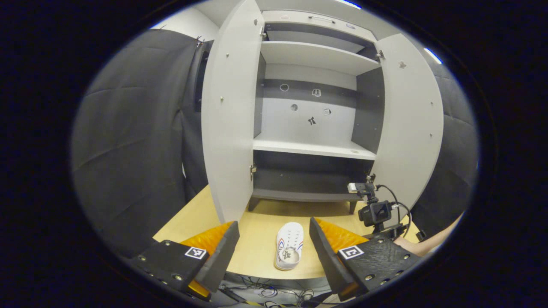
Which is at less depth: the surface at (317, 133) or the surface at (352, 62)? the surface at (352, 62)
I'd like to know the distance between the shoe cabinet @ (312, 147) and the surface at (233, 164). 11.3 inches
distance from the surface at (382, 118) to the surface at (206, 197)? 34.4 inches
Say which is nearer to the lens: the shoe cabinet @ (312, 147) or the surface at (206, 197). the shoe cabinet @ (312, 147)
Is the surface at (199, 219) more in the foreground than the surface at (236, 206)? no
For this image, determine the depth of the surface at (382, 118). 15.5 inches
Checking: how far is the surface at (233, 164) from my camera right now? 11.8 inches
